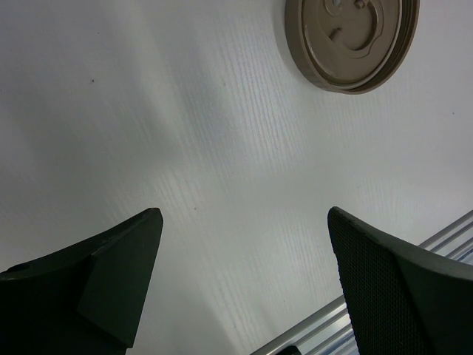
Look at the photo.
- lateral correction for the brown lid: Right
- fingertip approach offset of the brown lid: 151 millimeters
